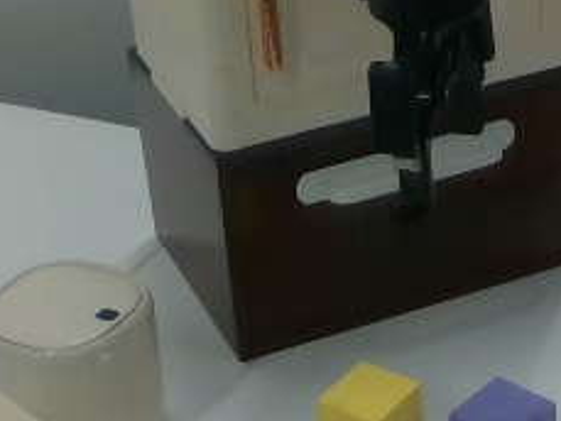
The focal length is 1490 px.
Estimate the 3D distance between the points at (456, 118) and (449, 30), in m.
0.096
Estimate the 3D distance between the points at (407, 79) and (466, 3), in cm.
6.2
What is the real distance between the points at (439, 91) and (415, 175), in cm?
5.5
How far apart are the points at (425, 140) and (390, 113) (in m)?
0.036
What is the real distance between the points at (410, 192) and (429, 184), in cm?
1.3
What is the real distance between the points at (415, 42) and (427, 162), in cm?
7.9
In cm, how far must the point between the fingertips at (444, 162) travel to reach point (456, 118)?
4.6
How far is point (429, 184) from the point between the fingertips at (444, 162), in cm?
5.1
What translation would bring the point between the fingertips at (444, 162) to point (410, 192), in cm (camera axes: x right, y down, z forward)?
-2.7, 2.2, -4.4
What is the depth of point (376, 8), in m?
0.931
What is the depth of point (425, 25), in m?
0.916
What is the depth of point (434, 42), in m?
0.938
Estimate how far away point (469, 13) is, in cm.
92.0
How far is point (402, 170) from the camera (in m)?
0.957
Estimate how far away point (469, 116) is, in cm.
103.3
